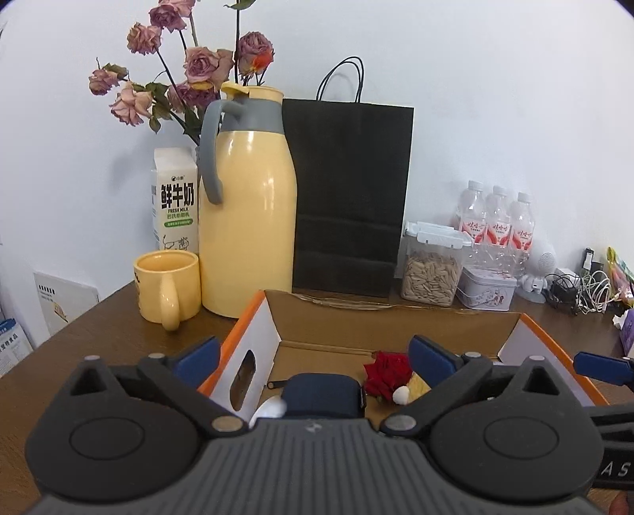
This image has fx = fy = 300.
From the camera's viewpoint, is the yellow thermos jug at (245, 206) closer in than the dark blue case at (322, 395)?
no
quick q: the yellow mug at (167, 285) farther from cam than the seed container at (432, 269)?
no
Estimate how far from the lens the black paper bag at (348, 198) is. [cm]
Somewhere near 47 cm.
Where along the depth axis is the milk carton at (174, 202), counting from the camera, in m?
It's 0.44 m away.
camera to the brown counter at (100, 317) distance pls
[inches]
13 in, roughly.
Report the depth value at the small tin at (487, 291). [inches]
18 in.
